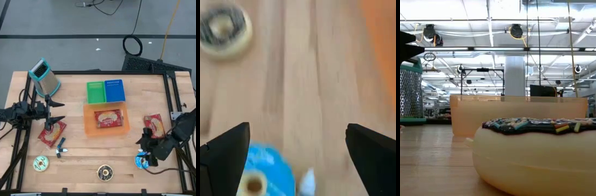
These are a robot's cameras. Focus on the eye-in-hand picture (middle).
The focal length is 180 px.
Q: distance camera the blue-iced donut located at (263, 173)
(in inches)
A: Maybe 7 in.
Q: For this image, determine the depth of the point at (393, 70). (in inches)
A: About 9 in.
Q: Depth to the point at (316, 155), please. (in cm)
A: Close to 20 cm.
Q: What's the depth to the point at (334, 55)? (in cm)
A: The camera is 25 cm from the point at (334, 55).
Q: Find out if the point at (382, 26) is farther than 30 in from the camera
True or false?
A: false
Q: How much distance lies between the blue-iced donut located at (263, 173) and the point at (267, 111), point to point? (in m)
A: Roughly 0.08 m in a straight line.
